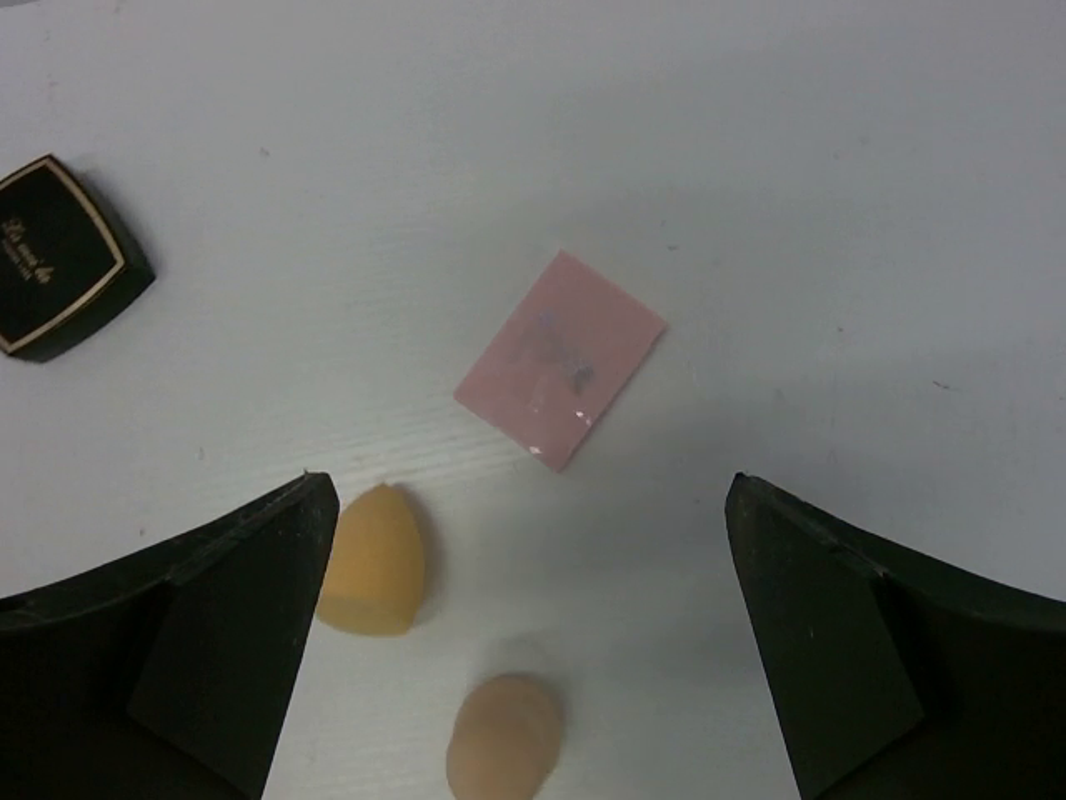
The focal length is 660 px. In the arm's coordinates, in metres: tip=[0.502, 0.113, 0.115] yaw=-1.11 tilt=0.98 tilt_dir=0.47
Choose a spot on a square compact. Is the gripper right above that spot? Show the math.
Square compact: pixel (64, 259)
Where the gripper would land: (540, 485)
Offset right in the picture: about -0.188 m
Offset up in the picture: about 0.090 m
Picture right, in the arm's axes = (cos(yaw), sin(yaw)) = (cos(-1.11), sin(-1.11)) = (0.445, -0.896)
Picture up, in the arm's axes = (-sin(yaw), cos(yaw)) = (0.896, 0.445)
Move = offset right * picture right + offset up * picture up = -0.188 * (0.445, -0.896) + 0.090 * (0.896, 0.445) = (-0.003, 0.208) m
New position = tip + move = (0.502, 0.113) + (-0.003, 0.208) = (0.499, 0.321) m
Distance to move = sqrt((-0.003)^2 + 0.208^2) = 0.208 m
Lined up (within 0.02 m)? 0.208 >= 0.02, so no
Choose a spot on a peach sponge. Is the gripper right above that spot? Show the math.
Peach sponge: pixel (370, 559)
Where the gripper would land: (540, 485)
Offset right in the picture: about -0.058 m
Offset up in the picture: about -0.025 m
Picture right, in the arm's axes = (cos(yaw), sin(yaw)) = (cos(-1.11), sin(-1.11)) = (0.445, -0.896)
Picture up, in the arm's axes = (-sin(yaw), cos(yaw)) = (0.896, 0.445)
Move = offset right * picture right + offset up * picture up = -0.058 * (0.445, -0.896) + (-0.025) * (0.896, 0.445) = (-0.048, 0.041) m
New position = tip + move = (0.502, 0.113) + (-0.048, 0.041) = (0.454, 0.154) m
Distance to move = sqrt((-0.048)^2 + 0.041^2) = 0.063 m
Lined up (within 0.02 m)? 0.063 >= 0.02, so no
